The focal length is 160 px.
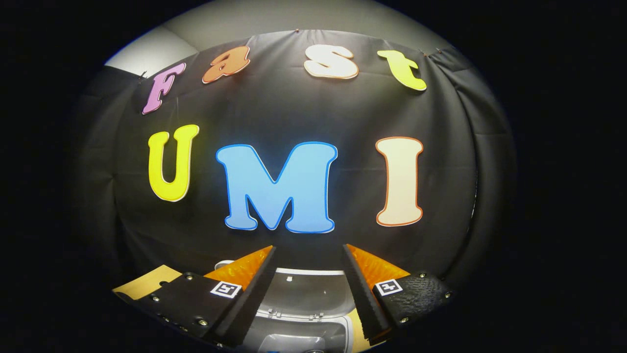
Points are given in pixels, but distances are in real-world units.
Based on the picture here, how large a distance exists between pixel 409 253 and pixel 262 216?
1.713 feet

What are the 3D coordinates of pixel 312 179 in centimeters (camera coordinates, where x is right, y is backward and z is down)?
(0.1, -41.1, -0.3)

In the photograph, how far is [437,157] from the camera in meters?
0.406

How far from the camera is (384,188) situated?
1.358ft

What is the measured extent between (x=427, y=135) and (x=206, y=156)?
72.5 cm

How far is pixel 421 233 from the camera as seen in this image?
0.419 meters

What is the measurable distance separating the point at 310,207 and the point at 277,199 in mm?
90

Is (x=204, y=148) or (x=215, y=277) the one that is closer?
(x=215, y=277)

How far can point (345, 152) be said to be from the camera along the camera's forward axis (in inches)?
16.09

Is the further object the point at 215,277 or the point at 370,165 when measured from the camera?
the point at 370,165

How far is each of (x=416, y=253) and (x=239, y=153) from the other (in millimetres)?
709

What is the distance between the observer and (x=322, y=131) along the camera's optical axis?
406 mm

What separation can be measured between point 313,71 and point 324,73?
0.036 meters

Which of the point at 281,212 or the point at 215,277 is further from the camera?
the point at 281,212

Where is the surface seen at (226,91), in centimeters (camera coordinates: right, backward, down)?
(-28.8, -38.6, -33.8)

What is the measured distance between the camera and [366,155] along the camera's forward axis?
41.0 cm

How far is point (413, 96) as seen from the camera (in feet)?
1.309

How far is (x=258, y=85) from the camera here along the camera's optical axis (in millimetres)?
392

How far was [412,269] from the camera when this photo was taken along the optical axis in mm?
423

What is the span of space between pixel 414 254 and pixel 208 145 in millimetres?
819

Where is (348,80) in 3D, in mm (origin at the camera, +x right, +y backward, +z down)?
(117, -398, -363)
